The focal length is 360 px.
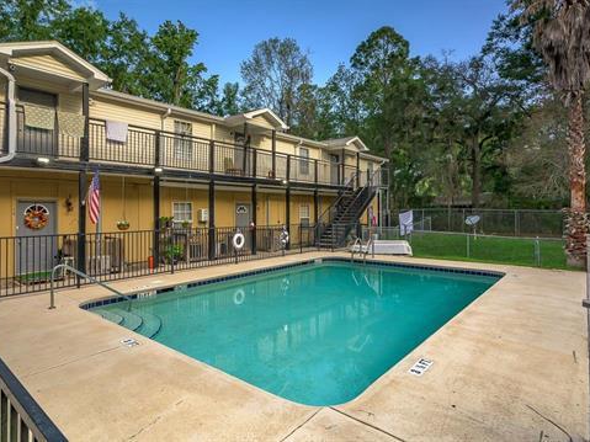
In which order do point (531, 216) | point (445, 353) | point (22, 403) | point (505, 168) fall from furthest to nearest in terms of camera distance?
point (505, 168) > point (531, 216) > point (445, 353) > point (22, 403)

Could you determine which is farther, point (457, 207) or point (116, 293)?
point (457, 207)

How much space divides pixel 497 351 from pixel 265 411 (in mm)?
3158

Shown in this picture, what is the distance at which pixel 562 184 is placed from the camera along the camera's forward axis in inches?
756

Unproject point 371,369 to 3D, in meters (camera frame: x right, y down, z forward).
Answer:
(1.05, 2.06, 4.98)

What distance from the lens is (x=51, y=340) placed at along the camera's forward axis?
477 cm

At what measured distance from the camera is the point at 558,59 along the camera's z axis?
10.3 meters

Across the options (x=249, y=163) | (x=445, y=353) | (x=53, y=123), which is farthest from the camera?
(x=249, y=163)

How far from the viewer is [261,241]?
15404mm

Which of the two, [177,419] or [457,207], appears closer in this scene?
[177,419]

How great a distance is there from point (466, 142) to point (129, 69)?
82.3ft

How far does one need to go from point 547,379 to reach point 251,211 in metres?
13.7

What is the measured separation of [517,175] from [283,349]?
2331 cm

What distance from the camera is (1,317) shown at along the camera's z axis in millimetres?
5762

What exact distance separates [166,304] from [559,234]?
22.3m

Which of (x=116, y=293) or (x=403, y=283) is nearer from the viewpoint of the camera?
(x=116, y=293)

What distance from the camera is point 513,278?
9541mm

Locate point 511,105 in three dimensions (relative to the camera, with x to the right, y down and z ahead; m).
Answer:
(15.19, -8.13, 25.56)

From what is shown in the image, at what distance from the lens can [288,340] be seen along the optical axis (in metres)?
6.01

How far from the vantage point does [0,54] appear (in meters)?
8.35

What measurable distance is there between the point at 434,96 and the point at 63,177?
25.3 metres

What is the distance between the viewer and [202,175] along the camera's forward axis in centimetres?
1204

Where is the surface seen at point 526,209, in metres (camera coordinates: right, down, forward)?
(15.24, -0.73, 24.03)
